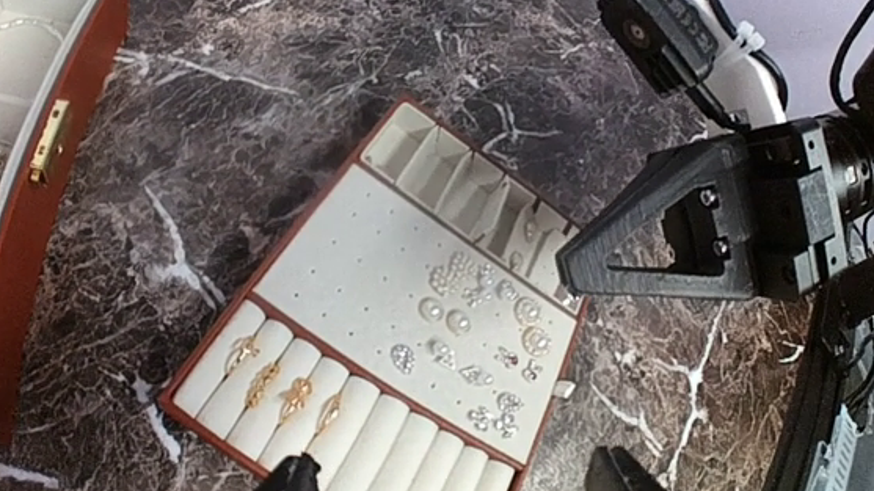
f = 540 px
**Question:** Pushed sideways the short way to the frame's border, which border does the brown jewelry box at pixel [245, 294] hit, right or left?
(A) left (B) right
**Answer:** (A) left

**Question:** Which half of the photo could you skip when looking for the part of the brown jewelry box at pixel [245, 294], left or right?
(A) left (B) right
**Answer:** (B) right

